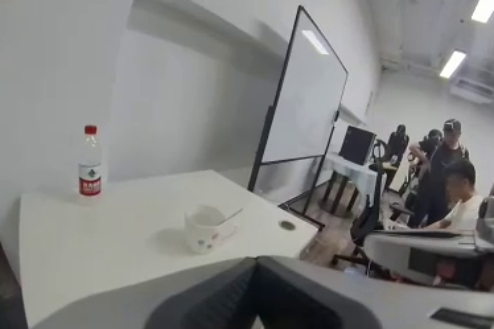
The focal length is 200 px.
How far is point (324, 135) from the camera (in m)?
1.751
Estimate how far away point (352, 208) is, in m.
2.723
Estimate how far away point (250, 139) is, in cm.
146.5
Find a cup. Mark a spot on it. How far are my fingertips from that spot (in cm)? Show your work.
Where the fingertips would meet: pixel (255, 253), depth ~ 11.0 cm
Cup: pixel (208, 227), depth ~ 43.6 cm
Ahead = object depth - fingertip depth = 43.6 - 11.0 = 32.6 cm
Right of the fingertips ~ -8.5 cm
Down from the fingertips ~ 9.6 cm
Total distance = sqrt(ahead**2 + right**2 + down**2) = sqrt(32.6**2 + (-8.5)**2 + 9.6**2) = 35.0 cm
